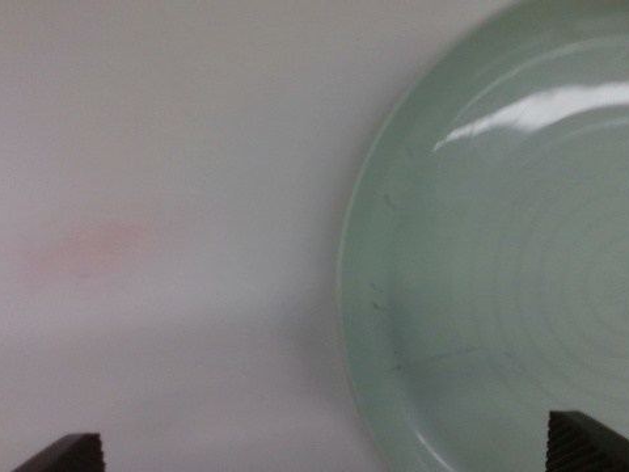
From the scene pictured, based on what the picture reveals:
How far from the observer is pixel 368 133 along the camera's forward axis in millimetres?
176

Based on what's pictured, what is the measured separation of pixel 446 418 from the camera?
7.09 inches

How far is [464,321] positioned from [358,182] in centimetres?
5.3

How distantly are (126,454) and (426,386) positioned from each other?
96 millimetres

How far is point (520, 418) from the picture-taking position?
176 mm

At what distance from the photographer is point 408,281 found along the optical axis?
178 millimetres

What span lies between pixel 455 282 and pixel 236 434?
0.082m

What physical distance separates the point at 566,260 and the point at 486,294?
25 mm

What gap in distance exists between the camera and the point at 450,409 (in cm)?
17.9

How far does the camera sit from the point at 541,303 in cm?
17.3

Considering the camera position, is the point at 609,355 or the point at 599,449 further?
the point at 609,355

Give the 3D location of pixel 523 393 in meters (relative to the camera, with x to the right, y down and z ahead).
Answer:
(0.063, 0.048, 0.176)

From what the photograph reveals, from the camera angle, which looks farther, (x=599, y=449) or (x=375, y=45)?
(x=375, y=45)

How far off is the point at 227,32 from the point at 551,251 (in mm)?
114

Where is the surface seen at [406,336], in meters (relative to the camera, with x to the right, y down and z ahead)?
(0.028, 0.031, 0.180)

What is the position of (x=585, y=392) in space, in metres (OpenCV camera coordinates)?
(0.081, 0.047, 0.174)

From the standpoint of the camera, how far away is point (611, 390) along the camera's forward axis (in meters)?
0.173

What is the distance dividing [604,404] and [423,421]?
0.054 meters

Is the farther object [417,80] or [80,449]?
[417,80]

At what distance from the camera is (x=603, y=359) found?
172 millimetres

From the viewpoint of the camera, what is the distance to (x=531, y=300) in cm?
17.3
